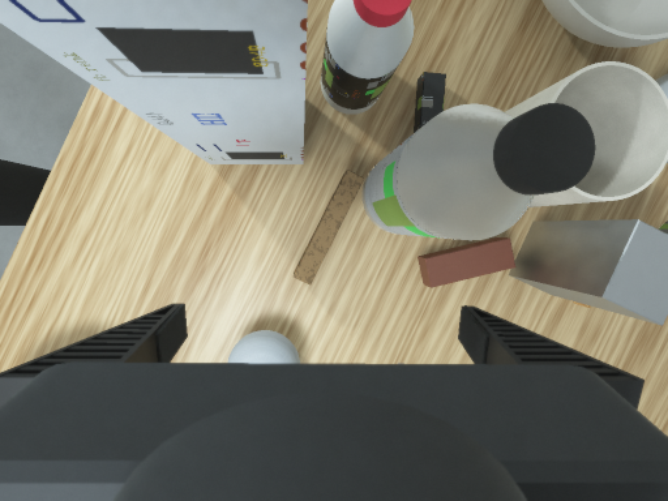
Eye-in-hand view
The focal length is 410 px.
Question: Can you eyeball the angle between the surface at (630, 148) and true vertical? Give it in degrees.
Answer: roughly 0 degrees

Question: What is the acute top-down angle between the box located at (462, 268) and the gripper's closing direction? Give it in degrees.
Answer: roughly 14 degrees

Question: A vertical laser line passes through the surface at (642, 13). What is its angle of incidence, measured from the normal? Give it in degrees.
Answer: roughly 36 degrees

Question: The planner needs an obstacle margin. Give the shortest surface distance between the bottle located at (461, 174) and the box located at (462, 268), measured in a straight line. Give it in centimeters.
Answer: roughly 2.1 cm

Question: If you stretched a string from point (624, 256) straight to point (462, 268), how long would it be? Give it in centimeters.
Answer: roughly 11.4 cm

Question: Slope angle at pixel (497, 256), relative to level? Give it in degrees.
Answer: roughly 0 degrees

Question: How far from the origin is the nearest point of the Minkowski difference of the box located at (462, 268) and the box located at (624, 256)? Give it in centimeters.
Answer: roughly 0.8 cm

